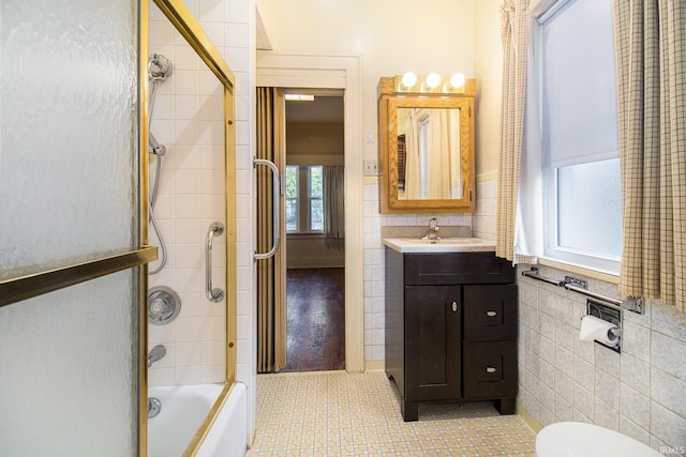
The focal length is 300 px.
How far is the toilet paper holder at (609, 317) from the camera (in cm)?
111.0
